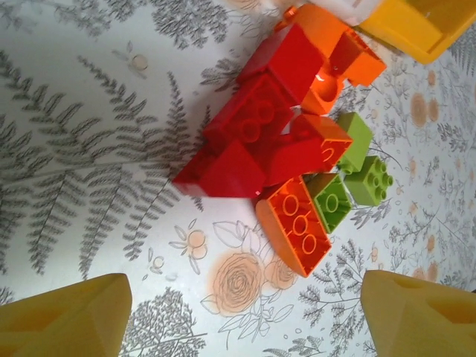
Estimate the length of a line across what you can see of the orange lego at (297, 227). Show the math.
Physical size ≈ 3.6 cm
Edge pixels: (270, 240), (318, 218)
Apparent size = √((318 − 270)² + (240 − 218)²) = 53 px
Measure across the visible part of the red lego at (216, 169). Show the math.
Physical size ≈ 4.2 cm
Edge pixels: (183, 169), (260, 169)
Apparent size = 260 − 183 = 77 px
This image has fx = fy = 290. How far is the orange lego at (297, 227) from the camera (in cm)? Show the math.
Depth = focal length × physical size / apparent size = 290 × 3.6 / 53 = 19.7 cm
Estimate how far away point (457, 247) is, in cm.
40.4
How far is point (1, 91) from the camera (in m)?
0.116
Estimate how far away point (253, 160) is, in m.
0.162
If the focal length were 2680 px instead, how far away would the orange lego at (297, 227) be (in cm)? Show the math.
Depth = focal length × physical size / apparent size = 2680 × 3.6 / 53 = 182.0 cm
